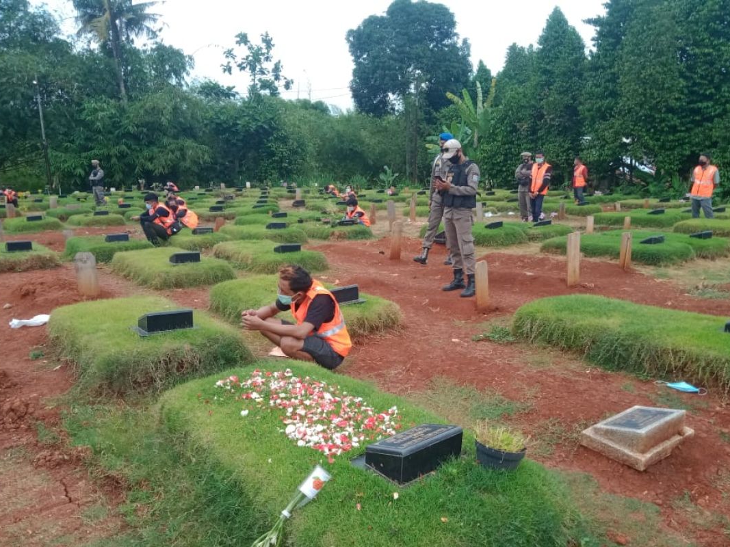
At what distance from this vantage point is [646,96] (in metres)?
21.4

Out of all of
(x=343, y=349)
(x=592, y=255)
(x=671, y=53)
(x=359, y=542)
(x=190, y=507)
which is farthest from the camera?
(x=671, y=53)

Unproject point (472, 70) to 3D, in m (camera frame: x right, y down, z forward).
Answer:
(6.87, -12.96, 36.81)

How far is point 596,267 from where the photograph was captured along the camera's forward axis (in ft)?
30.7

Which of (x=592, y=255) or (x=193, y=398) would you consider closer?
(x=193, y=398)

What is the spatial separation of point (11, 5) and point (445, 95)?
77.4 ft

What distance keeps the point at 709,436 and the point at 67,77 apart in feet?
104

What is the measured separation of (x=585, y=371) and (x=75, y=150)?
98.4 feet

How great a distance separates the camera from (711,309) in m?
6.76

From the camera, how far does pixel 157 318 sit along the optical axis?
5148mm

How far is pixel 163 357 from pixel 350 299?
7.41 feet

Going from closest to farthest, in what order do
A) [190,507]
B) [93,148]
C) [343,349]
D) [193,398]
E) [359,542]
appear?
[359,542] → [190,507] → [193,398] → [343,349] → [93,148]

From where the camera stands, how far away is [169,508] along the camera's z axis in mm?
3201

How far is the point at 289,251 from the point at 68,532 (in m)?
7.06

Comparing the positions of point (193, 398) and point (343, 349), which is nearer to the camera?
point (193, 398)

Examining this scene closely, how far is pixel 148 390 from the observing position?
15.5 feet

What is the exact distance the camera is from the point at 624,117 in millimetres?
22352

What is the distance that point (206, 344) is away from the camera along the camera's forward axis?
5074 millimetres

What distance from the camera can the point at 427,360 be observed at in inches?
216

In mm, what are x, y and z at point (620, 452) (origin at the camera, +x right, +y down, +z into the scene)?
(1581, 1112, 3546)

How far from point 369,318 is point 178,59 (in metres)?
29.8

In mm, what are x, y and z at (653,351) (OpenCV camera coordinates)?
(2481, 673, 4913)

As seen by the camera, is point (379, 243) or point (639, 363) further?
point (379, 243)
